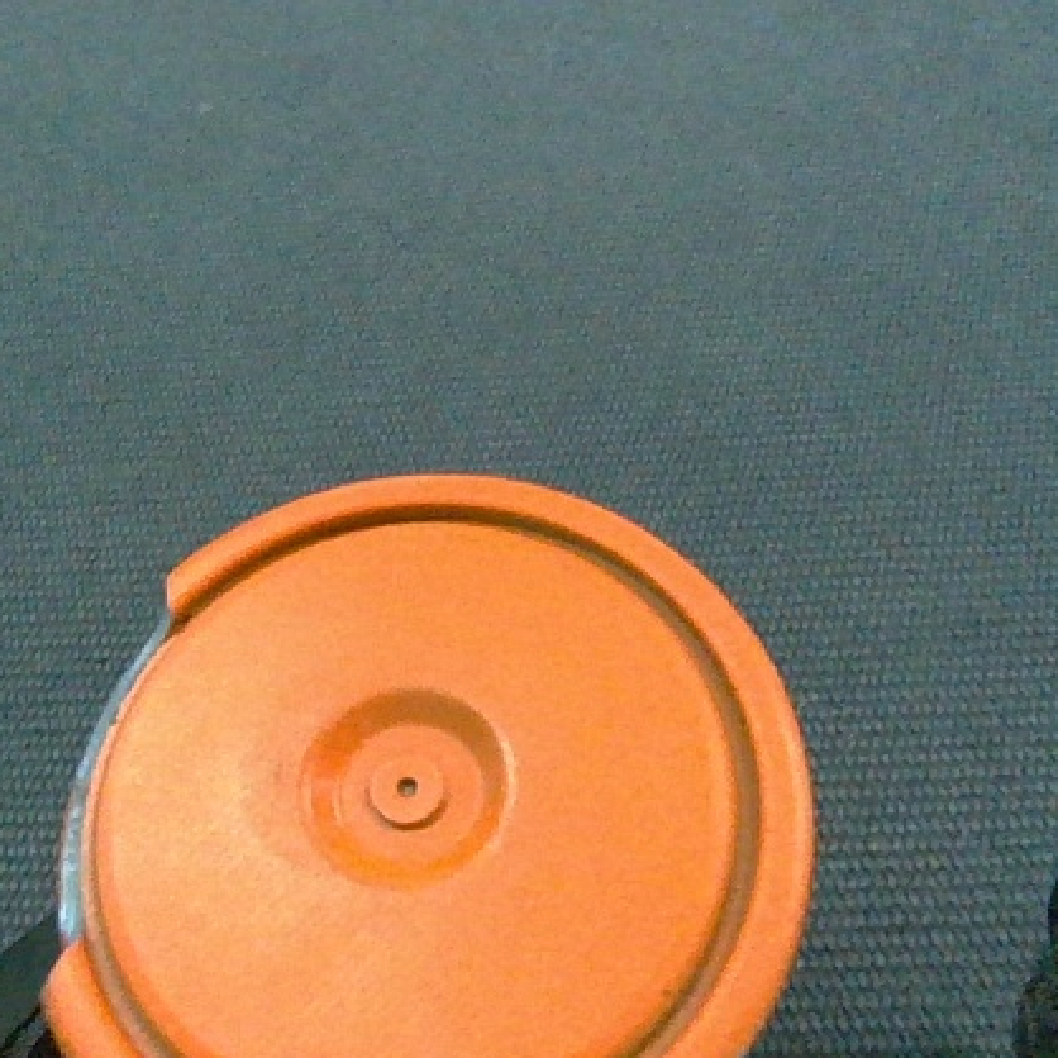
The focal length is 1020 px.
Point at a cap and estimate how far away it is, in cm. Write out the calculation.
Location: (426, 839)
Opposite edges: (66, 835), (810, 857)
Span in pixels = sqrt((810 - 66)^2 + (857 - 835)^2) = 744 px
Real span ≈ 5.3 cm
Distance from the camera = focal length * real span / span in pixels = 1020 * 5.3 / 744 = 7.3 cm
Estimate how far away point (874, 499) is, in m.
0.169
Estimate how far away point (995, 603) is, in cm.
15.6
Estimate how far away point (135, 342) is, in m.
0.204
